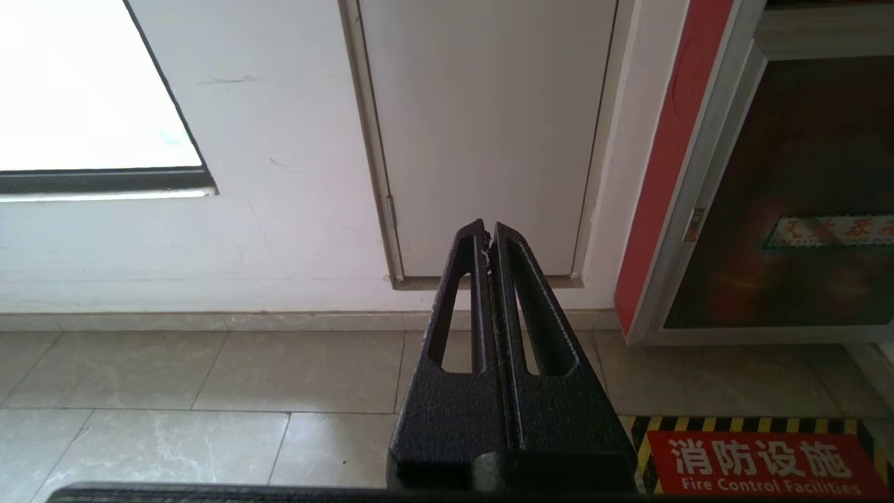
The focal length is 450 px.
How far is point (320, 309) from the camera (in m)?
1.460
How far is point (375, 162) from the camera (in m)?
1.123
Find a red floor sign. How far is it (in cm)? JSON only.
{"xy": [762, 464], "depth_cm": 110.4}
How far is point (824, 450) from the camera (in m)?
1.115
